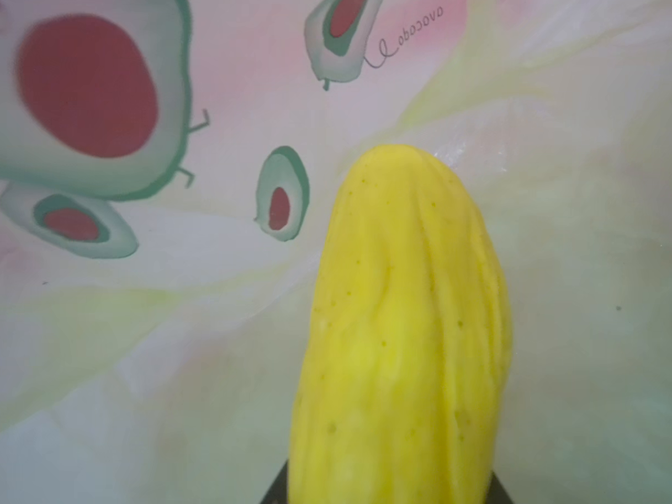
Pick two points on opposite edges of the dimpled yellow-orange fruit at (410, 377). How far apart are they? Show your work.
Physical span ~ 4.2 cm
Endpoints: (303, 364), (502, 389)
Span in the image = sqrt((502 - 303)**2 + (389 - 364)**2) = 201 px
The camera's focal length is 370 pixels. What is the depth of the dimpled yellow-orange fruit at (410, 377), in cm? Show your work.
Distance from the camera = focal length * physical span / span in the image = 370 * 4.2 / 201 = 7.7 cm
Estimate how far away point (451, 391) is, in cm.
7.1
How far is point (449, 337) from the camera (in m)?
0.075
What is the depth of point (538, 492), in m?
0.134
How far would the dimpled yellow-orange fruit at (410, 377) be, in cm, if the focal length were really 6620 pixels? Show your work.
Distance from the camera = focal length * physical span / span in the image = 6620 * 4.2 / 201 = 138.3 cm
